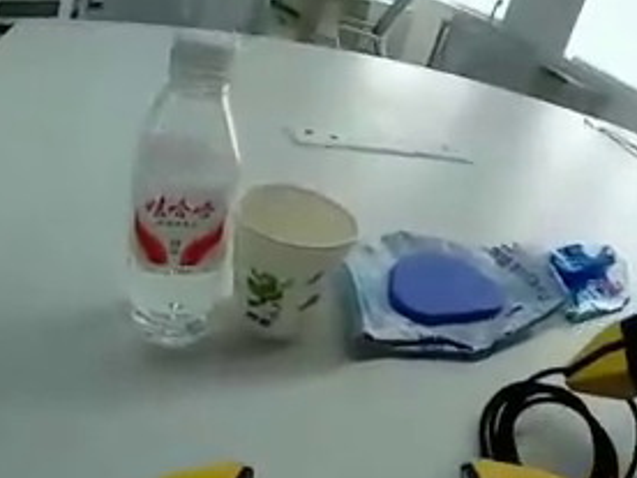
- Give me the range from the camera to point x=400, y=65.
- 120.7 centimetres.
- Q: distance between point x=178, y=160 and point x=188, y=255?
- 5.2 centimetres.
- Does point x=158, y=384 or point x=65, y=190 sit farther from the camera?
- Point x=65, y=190.
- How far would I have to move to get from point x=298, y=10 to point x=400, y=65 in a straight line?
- 329.8 centimetres.
